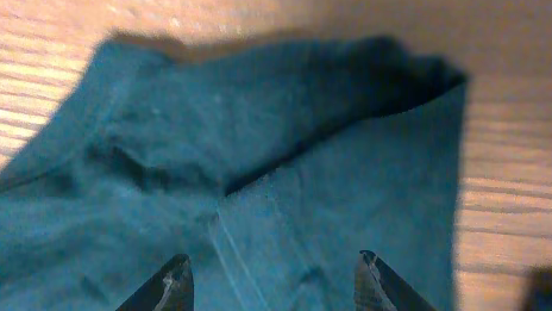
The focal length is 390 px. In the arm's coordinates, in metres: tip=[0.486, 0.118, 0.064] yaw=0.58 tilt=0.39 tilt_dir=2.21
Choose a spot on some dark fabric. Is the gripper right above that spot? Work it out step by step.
Dark fabric: pixel (259, 161)
Where the gripper would land: (276, 216)
Gap right in the picture ≈ -0.007 m
Gap up in the picture ≈ 0.024 m
Picture right, in the arm's axes = (cos(yaw), sin(yaw)) = (cos(0.58), sin(0.58)) = (0.836, 0.548)
Picture up, in the arm's axes = (-sin(yaw), cos(yaw)) = (-0.548, 0.836)
Move = gap right * picture right + gap up * picture up = -0.007 * (0.836, 0.548) + 0.024 * (-0.548, 0.836) = (-0.019, 0.016) m
New position = tip + move = (0.486, 0.118) + (-0.019, 0.016) = (0.467, 0.134) m
Distance to move = sqrt((-0.019)^2 + 0.016^2) = 0.025 m
Lined up (within 0.02 m)? 0.025 >= 0.02, so no
